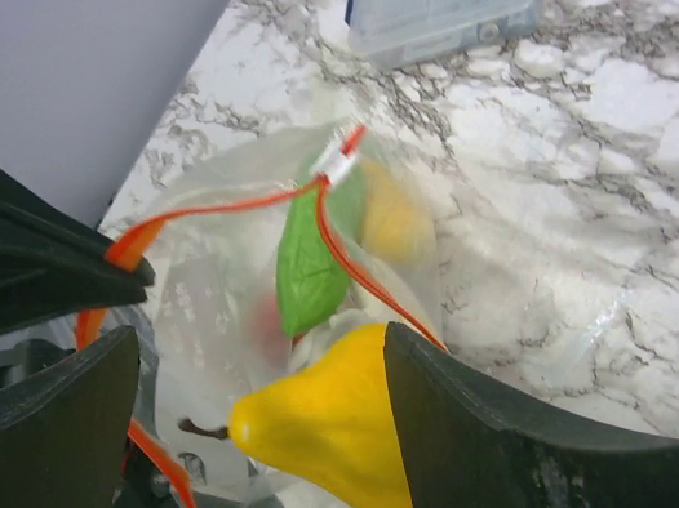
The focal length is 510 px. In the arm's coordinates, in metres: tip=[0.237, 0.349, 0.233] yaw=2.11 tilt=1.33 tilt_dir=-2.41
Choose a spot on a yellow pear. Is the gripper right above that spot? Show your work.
Yellow pear: pixel (319, 424)
Spot straight below the gripper: (342, 362)
Offset right in the image ≈ -0.008 m
Offset up in the image ≈ -0.022 m
Image right, in the arm's axes = (cos(yaw), sin(yaw)) = (cos(2.11), sin(2.11)) = (-0.513, 0.858)
Image up, in the arm's axes = (-sin(yaw), cos(yaw)) = (-0.858, -0.513)
Move = offset right × image right + offset up × image up = -0.008 × (-0.513, 0.858) + (-0.022) × (-0.858, -0.513) = (0.023, 0.004) m
Goal = tip + move = (0.237, 0.349) + (0.023, 0.004) = (0.260, 0.353) m
Distance to move = √(0.023² + 0.004²) = 0.023 m
Lined up (within 0.02 m)? 0.023 ≥ 0.02, so no
